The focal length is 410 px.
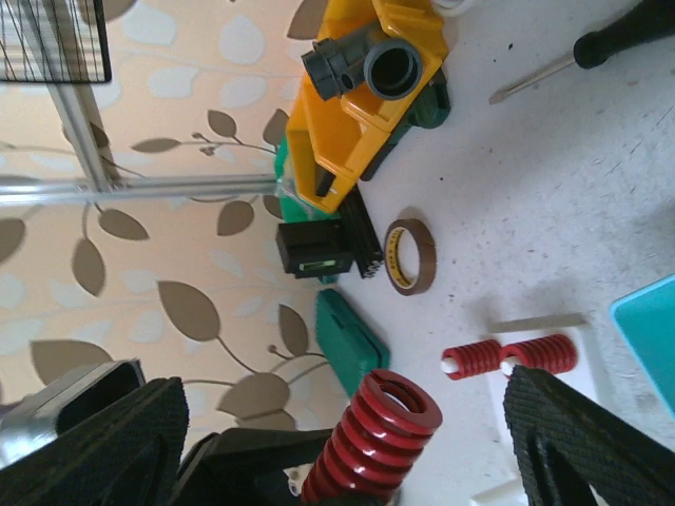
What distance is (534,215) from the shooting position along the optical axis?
1.163ft

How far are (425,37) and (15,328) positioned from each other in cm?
77.3

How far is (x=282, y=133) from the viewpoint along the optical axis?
0.764m

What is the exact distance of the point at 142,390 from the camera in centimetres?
8.2

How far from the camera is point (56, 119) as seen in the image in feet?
2.002

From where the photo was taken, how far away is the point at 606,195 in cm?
29.4

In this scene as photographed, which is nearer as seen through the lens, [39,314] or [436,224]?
[436,224]

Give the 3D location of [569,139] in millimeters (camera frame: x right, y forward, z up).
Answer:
(183, 317, 87)

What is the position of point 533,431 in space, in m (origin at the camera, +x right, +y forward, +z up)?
(0.040, 0.081, -0.036)

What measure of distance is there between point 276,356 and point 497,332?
50.0 centimetres

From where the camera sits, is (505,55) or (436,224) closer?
(505,55)

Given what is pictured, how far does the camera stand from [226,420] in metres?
0.743

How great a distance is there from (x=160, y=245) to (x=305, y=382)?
392 millimetres

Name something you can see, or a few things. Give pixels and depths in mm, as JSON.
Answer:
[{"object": "spring", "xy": [374, 438], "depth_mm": 123}]

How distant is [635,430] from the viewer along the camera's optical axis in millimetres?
63

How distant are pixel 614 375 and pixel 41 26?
61.6 cm

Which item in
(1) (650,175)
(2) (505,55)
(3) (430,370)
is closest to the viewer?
(1) (650,175)

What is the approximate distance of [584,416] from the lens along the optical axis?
0.220 feet
